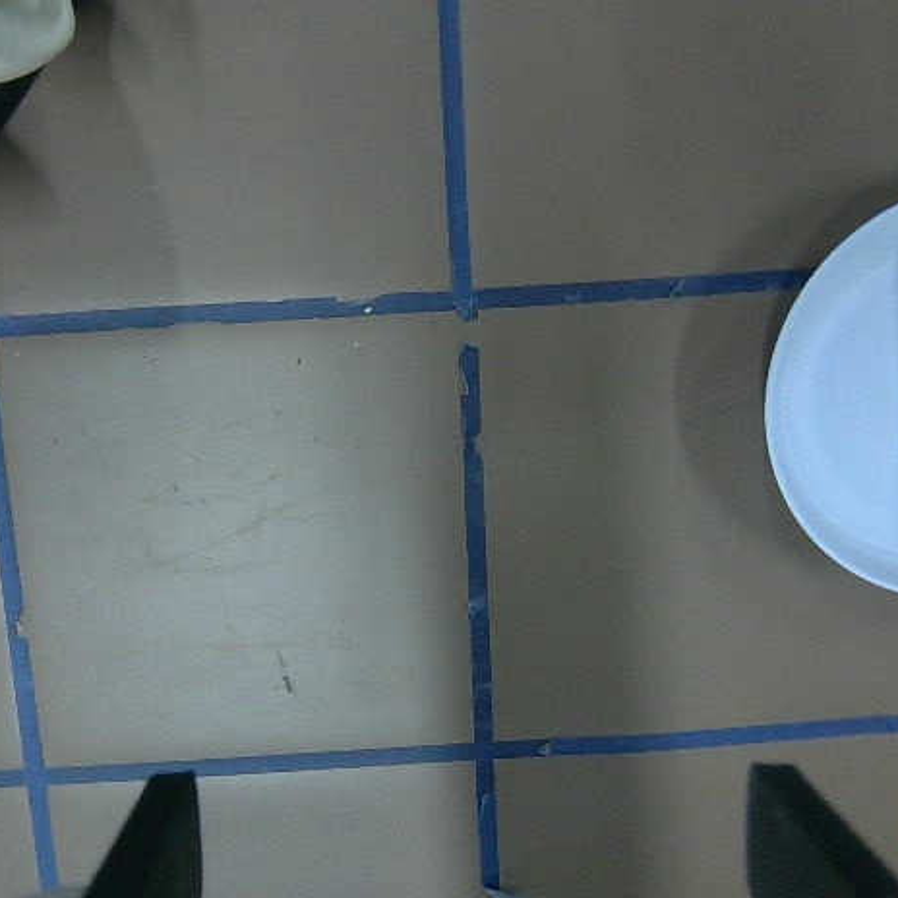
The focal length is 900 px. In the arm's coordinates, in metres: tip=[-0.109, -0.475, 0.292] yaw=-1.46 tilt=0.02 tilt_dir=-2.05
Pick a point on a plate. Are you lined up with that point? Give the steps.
Plate: at (887, 368)
Spot straight below the gripper: (413, 505)
Error right in the image ≈ 0.238 m
Error up in the image ≈ 0.066 m
Image right, in the arm's axes = (cos(yaw), sin(yaw)) = (cos(-1.46), sin(-1.46)) = (0.111, -0.994)
Image up, in the arm's axes = (-sin(yaw), cos(yaw)) = (0.994, 0.111)
Move = error right × image right + error up × image up = 0.238 × (0.111, -0.994) + 0.066 × (0.994, 0.111) = (0.092, -0.229) m
Target = tip + move = (-0.109, -0.475) + (0.092, -0.229) = (-0.017, -0.704) m
Distance to move = √(0.092² + (-0.229)²) = 0.247 m
Lined up (within 0.02 m)? 0.247 ≥ 0.02, so no
